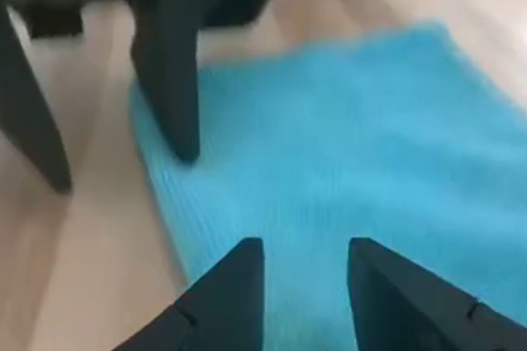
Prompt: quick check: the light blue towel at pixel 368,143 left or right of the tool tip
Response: right

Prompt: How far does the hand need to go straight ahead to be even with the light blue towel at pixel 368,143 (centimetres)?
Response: 9.1 cm

